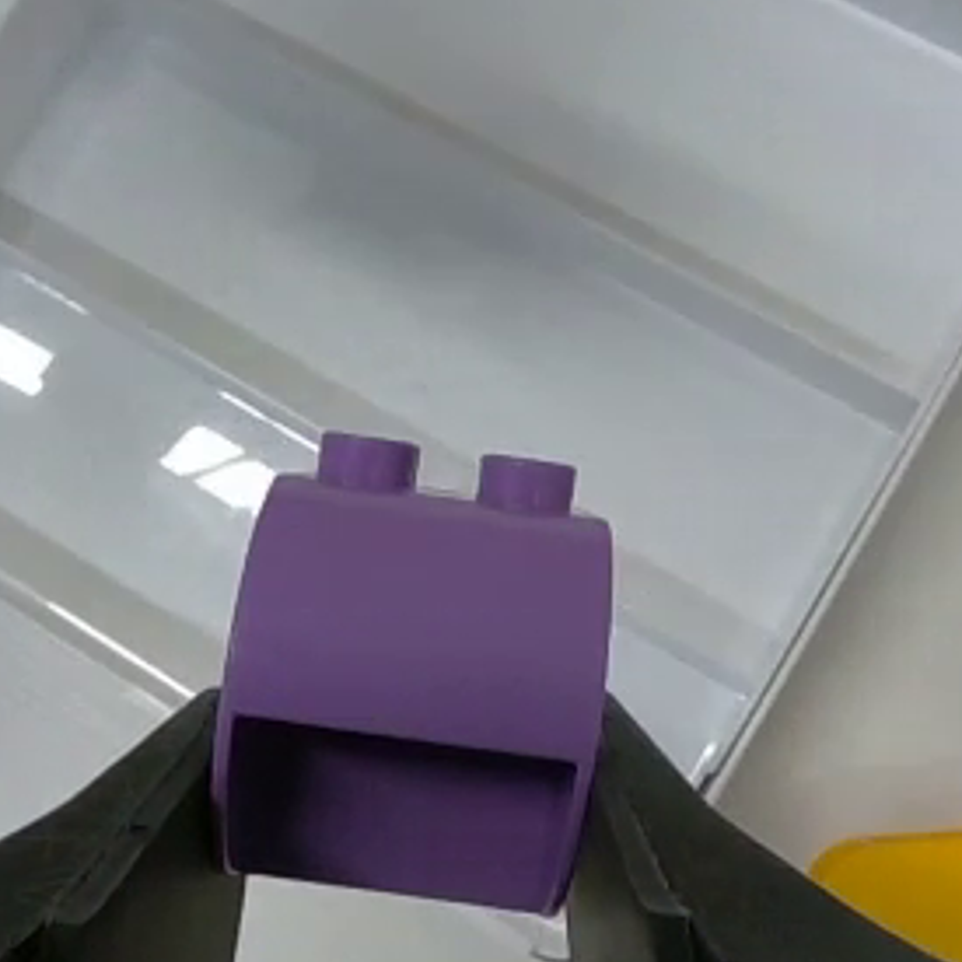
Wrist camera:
Measured across, the purple brick comes to 31mm.
The camera sees the purple brick at a depth of 113mm.
